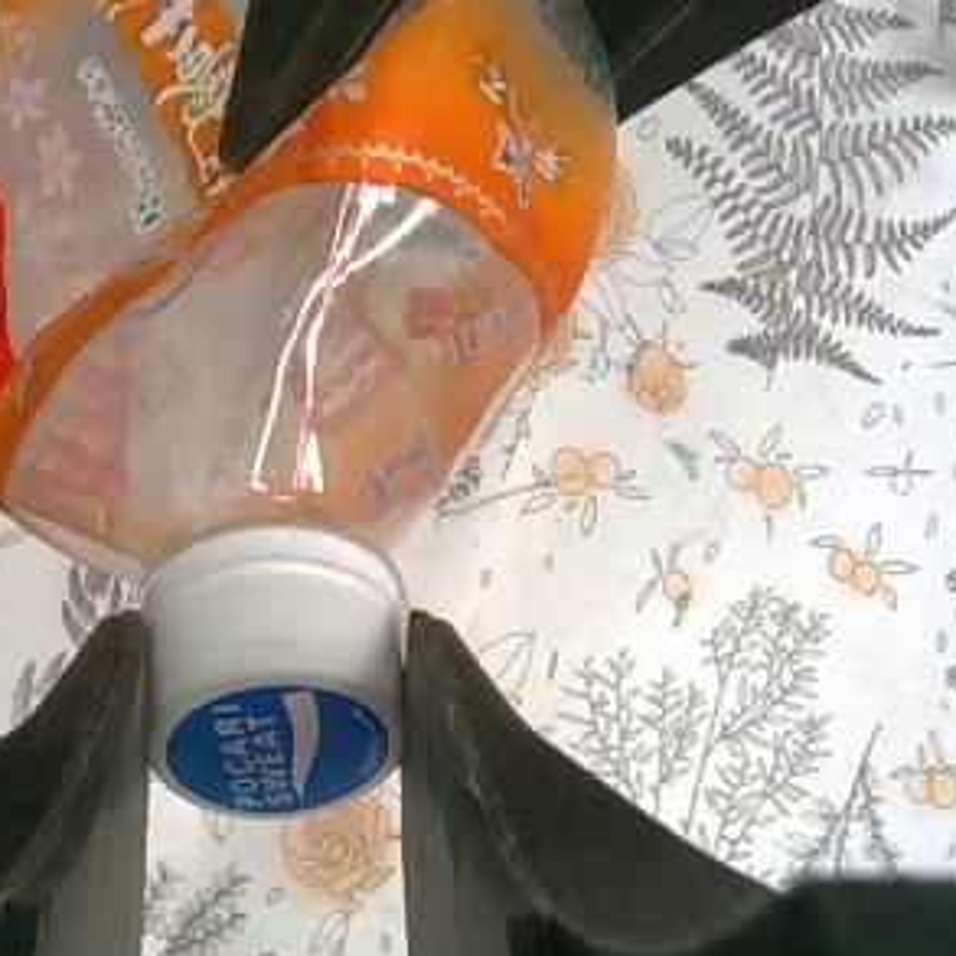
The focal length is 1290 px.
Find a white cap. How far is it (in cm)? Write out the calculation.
Position in the image: (278, 618)
Edges: (274, 526), (274, 814)
Size in pixels = 814 - 526 = 288 px
True size ~ 3.3 cm
Depth = focal length * true size / size in pixels = 1290 * 3.3 / 288 = 14.8 cm
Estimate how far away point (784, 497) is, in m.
0.358
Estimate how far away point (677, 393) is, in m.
0.359
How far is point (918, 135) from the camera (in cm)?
39.6
